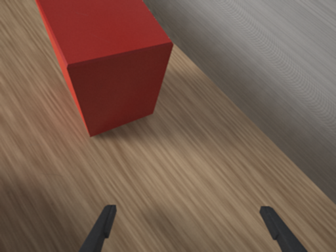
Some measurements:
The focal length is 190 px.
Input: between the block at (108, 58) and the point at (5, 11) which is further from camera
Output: point at (5, 11)
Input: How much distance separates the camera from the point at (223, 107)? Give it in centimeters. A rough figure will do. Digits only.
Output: 17
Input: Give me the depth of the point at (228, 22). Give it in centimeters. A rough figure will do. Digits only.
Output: 41
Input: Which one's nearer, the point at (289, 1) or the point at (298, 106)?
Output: point at (289, 1)
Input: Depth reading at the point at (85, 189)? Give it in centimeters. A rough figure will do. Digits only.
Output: 12
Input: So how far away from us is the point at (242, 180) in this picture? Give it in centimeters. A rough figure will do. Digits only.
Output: 14
